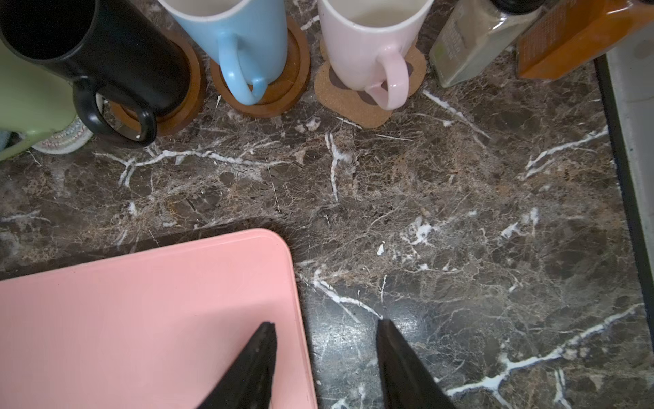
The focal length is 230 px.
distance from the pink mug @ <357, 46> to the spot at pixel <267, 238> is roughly 18.3 centimetres
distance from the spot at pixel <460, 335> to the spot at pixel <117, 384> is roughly 37.6 centimetres
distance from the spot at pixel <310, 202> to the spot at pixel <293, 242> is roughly 4.4 centimetres
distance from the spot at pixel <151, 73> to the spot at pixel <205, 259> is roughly 17.5 centimetres
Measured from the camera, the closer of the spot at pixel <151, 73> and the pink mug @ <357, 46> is the pink mug @ <357, 46>.
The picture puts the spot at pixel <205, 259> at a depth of 25.1 centimetres.
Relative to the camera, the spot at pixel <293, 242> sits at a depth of 25.0 centimetres.
